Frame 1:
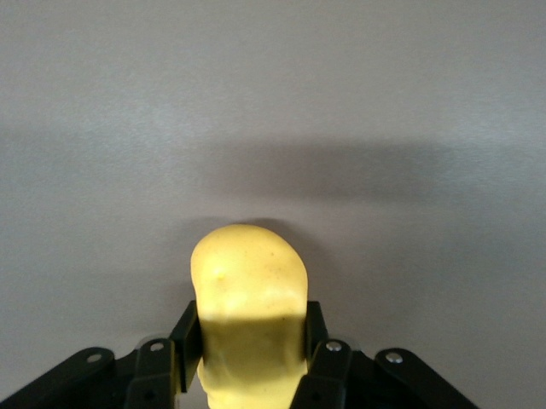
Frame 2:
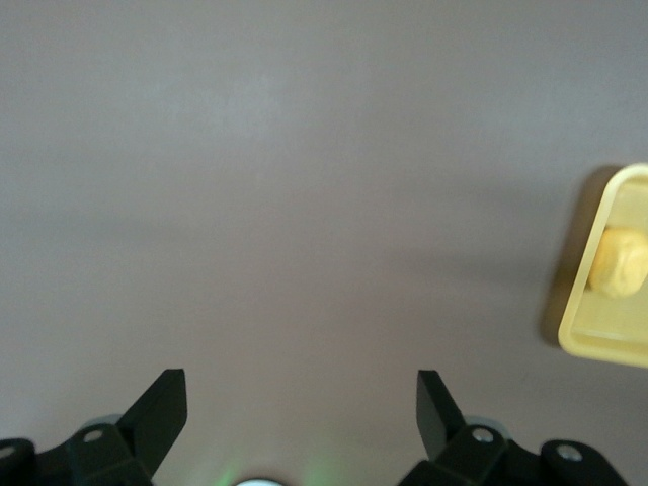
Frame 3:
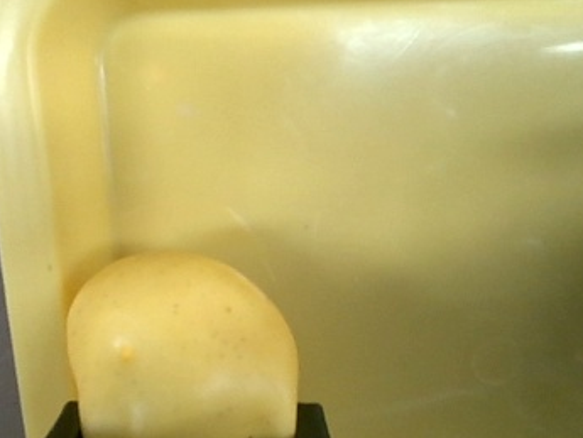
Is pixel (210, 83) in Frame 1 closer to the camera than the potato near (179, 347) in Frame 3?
no
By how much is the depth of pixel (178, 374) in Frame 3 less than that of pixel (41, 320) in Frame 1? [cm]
4.8 centimeters
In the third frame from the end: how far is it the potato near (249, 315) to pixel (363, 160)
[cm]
about 9.1 centimeters
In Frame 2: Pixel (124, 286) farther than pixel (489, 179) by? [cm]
about 9.7 centimeters
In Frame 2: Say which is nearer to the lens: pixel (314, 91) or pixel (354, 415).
pixel (314, 91)
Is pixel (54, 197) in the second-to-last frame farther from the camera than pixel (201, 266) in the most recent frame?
yes
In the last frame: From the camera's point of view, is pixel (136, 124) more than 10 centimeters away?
yes
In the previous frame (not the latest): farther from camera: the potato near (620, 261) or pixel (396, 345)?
pixel (396, 345)
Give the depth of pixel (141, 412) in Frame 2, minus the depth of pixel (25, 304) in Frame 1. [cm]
-6.0 centimeters
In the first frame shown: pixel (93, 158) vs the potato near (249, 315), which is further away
pixel (93, 158)
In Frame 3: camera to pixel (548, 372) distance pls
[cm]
about 21.3 centimeters
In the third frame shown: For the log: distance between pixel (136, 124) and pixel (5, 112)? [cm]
about 3.5 centimeters
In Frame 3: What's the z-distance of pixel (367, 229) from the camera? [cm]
about 19.8 centimeters
